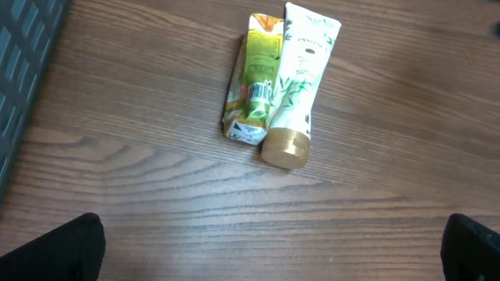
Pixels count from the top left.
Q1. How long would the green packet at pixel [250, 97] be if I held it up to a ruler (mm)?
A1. 139

